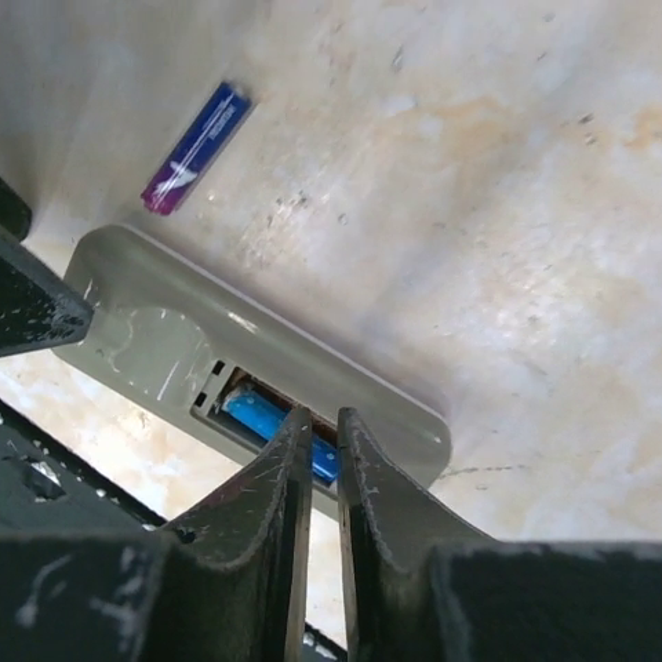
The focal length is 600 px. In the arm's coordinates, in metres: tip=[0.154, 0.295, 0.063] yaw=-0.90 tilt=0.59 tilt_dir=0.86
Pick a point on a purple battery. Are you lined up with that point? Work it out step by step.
Purple battery: at (221, 116)
Where the gripper would land: (339, 374)
Offset right in the image ≈ -0.035 m
Offset up in the image ≈ 0.072 m
Image right, in the arm's axes = (cos(yaw), sin(yaw)) = (cos(-0.90), sin(-0.90)) = (0.622, -0.783)
Image up, in the arm's axes = (-sin(yaw), cos(yaw)) = (0.783, 0.622)
Move = offset right · image right + offset up · image up = -0.035 · (0.622, -0.783) + 0.072 · (0.783, 0.622) = (0.035, 0.072) m
Target = tip + move = (0.154, 0.295) + (0.035, 0.072) = (0.189, 0.367) m
Distance to move = √(0.035² + 0.072²) = 0.080 m
Lined up (within 0.02 m)? 0.080 ≥ 0.02, so no
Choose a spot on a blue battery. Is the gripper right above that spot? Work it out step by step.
Blue battery: at (261, 417)
Where the gripper would land: (339, 374)
Offset right in the image ≈ -0.024 m
Offset up in the image ≈ -0.014 m
Image right, in the arm's axes = (cos(yaw), sin(yaw)) = (cos(-0.90), sin(-0.90)) = (0.622, -0.783)
Image up, in the arm's axes = (-sin(yaw), cos(yaw)) = (0.783, 0.622)
Move = offset right · image right + offset up · image up = -0.024 · (0.622, -0.783) + (-0.014) · (0.783, 0.622) = (-0.026, 0.010) m
Target = tip + move = (0.154, 0.295) + (-0.026, 0.010) = (0.128, 0.305) m
Distance to move = √((-0.026)² + 0.010²) = 0.028 m
Lined up (within 0.02 m)? 0.028 ≥ 0.02, so no
